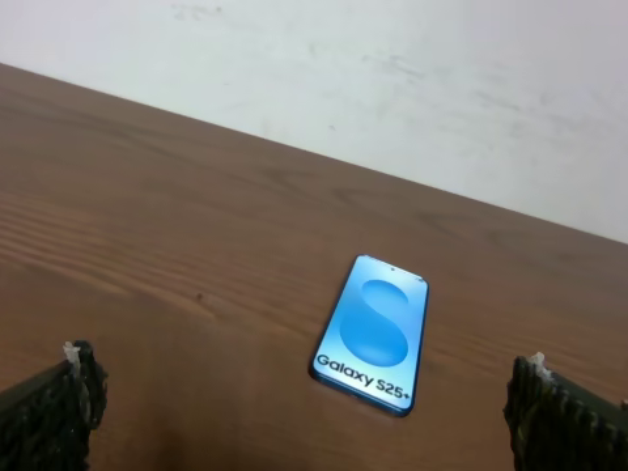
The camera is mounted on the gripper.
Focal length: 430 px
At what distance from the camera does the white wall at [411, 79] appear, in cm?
54.9 centimeters
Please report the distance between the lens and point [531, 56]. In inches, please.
20.8 inches
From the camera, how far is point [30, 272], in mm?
297 millimeters
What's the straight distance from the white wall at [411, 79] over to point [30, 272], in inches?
18.5 inches
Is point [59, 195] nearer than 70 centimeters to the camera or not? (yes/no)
Yes
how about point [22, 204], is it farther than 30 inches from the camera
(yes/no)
No
